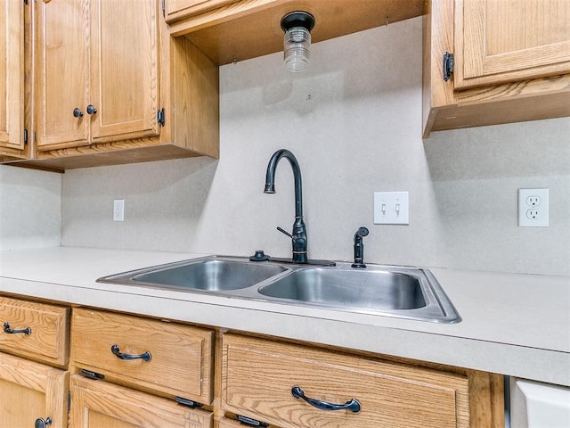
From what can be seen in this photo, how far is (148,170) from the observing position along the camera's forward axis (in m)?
1.50

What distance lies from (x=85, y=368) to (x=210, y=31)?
1.09 metres

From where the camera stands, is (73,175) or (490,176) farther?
(73,175)

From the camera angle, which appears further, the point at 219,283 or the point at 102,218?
the point at 102,218

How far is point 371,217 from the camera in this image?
3.59ft

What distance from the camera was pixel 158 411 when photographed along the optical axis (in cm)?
66

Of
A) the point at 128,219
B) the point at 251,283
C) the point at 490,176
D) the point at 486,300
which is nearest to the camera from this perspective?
the point at 486,300

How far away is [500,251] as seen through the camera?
0.95 metres

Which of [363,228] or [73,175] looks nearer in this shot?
[363,228]

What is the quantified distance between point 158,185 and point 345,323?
1222 millimetres

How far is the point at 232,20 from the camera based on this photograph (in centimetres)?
101

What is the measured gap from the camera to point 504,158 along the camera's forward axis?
0.94 metres

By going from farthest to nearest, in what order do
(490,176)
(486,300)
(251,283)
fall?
1. (251,283)
2. (490,176)
3. (486,300)

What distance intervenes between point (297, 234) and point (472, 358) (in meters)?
0.69

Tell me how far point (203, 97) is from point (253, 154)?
0.98ft

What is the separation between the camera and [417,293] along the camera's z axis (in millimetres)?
866

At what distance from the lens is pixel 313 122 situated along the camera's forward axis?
3.88ft

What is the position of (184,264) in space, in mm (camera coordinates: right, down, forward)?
(-361, 181, 1111)

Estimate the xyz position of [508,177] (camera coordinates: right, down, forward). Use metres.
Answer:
(0.68, -0.11, 0.94)

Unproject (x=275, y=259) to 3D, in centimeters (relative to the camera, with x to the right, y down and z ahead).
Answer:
(-4, 17, 119)

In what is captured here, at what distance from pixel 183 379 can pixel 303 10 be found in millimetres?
1062

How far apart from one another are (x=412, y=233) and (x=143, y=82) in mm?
1073

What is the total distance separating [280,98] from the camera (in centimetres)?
124
